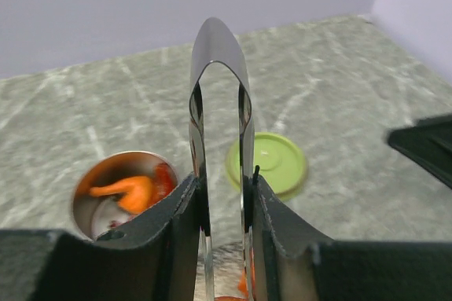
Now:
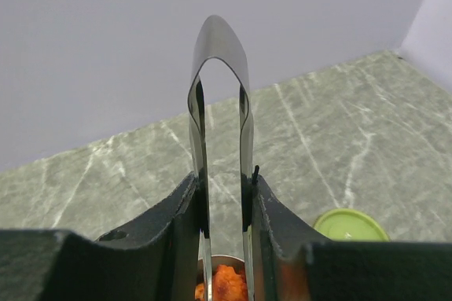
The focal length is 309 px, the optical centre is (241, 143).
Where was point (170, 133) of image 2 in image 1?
[122, 67]
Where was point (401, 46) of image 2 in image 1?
[370, 12]
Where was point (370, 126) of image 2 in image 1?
[317, 73]
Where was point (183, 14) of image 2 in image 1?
out of view
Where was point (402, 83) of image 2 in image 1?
[361, 41]
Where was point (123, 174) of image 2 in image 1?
[71, 95]
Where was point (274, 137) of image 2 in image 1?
[220, 75]
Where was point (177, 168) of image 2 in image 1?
[121, 94]
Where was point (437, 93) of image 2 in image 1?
[395, 51]
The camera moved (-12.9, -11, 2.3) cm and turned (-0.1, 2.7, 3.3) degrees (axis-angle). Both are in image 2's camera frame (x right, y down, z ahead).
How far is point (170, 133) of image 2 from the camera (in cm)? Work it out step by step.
In image 1: (122, 67)
Lens distortion: small
With the camera's turn undone = (122, 67) rotated by (0.1, -2.7, -3.3) degrees = (101, 72)
Parallax in x = 101 - 170 = -69 px
Pixels from centre = 101 - 241 = -140 px
Depth = (focal length * move right - pixels from centre * move ahead) / parallax = (309 * (-12.9) - (-140) * 2.3) / (-69) = (-3986.1 - (-322)) / (-69) = -3664.1 / (-69) = 53.1 cm
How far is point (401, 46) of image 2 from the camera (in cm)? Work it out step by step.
In image 1: (370, 12)
Lens distortion: small
With the camera's turn undone = (370, 12) rotated by (0.1, -2.7, -3.3) degrees = (346, 7)
Parallax in x = 346 - 401 = -55 px
Pixels from centre = 346 - 241 = 105 px
Depth = (focal length * move right - pixels from centre * move ahead) / parallax = (309 * (-12.9) - 105 * 2.3) / (-55) = (-3986.1 - 241.5) / (-55) = -4227.6 / (-55) = 76.9 cm
